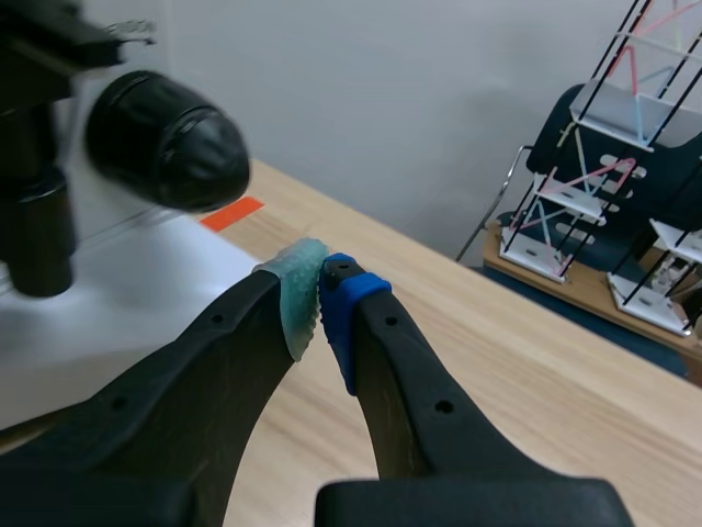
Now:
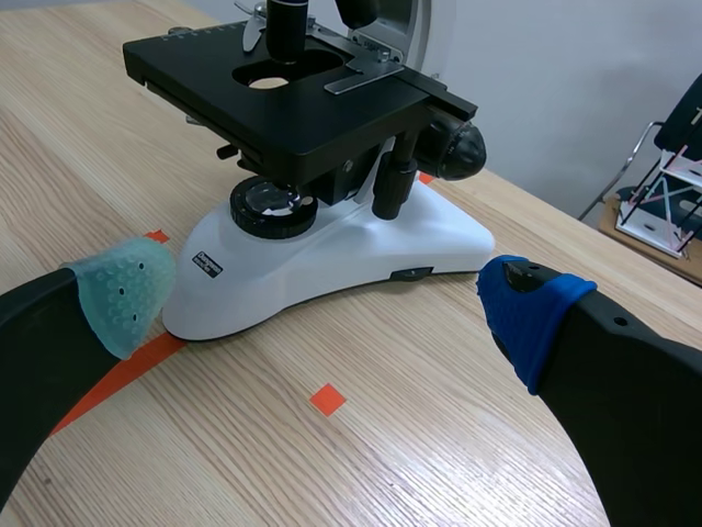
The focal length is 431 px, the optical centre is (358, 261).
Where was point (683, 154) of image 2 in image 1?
[554, 176]
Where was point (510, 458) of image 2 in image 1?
out of view
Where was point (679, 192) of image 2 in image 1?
[554, 215]
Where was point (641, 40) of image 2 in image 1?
[502, 65]
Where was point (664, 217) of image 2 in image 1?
[543, 241]
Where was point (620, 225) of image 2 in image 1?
[503, 252]
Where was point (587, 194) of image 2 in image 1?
[469, 222]
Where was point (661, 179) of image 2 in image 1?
[537, 202]
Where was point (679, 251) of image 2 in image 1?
[561, 276]
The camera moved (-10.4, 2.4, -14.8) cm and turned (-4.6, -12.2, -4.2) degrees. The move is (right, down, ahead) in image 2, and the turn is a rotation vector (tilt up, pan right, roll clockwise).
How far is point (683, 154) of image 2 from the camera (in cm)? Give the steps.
Match in image 1: (554, 176)
Lens distortion: too large to triangulate
Estimated depth ≈ 100.7 cm
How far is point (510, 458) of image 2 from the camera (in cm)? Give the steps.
Match in image 1: out of view, so can't triangulate
Estimated depth ≈ 30.3 cm
